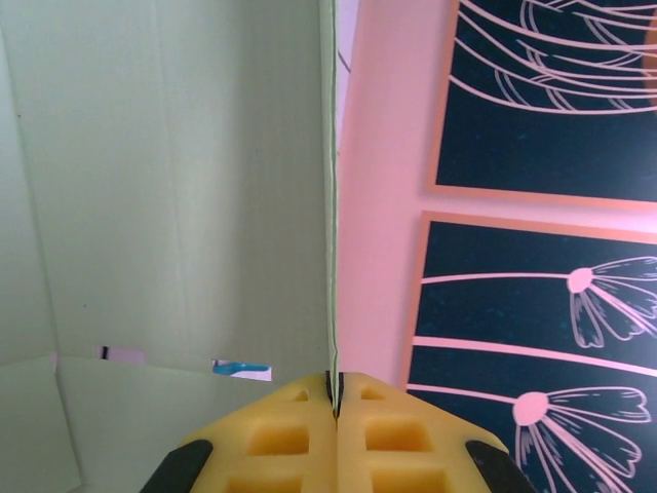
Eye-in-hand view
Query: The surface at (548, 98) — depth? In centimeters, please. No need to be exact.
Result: The surface at (548, 98) sits about 45 cm away.
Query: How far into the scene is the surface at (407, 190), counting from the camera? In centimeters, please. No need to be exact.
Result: It's about 49 cm away.
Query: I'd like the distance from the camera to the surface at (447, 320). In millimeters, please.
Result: Depth: 471 mm.
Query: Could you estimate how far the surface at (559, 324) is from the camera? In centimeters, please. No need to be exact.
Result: Maybe 43 cm.
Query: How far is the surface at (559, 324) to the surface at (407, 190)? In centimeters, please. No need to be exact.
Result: Close to 22 cm.
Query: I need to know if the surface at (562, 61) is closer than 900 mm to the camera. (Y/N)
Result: Y
